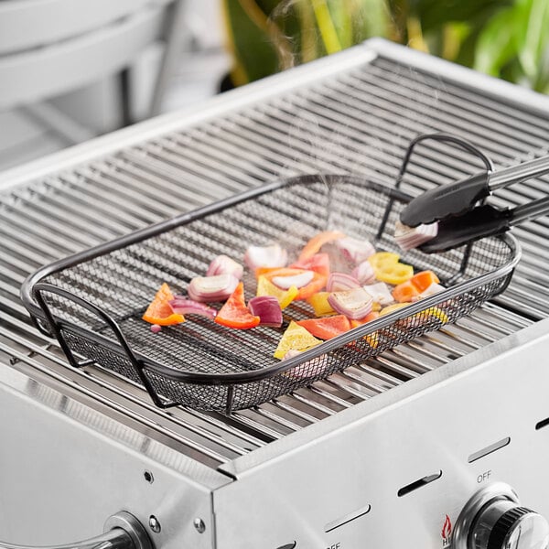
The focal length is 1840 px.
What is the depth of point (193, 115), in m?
1.782
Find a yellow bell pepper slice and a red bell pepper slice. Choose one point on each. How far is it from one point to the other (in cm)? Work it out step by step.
Yellow bell pepper slice: at (295, 340), depth ≈ 137.6 cm
Red bell pepper slice: at (326, 326), depth ≈ 139.8 cm
Difference in the image plane ≈ 2.6 cm
Depth difference = 139.8 - 137.6 = 2.2 cm
Distance = sqrt(difference in the image plane^2 + depth difference^2) = sqrt(2.6^2 + 2.2^2) = 3.4 cm
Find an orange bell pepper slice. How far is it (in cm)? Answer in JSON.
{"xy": [304, 289], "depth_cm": 145.6}
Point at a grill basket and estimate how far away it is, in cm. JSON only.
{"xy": [227, 354], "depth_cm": 137.5}
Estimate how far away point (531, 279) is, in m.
1.521
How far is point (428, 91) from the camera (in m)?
1.841
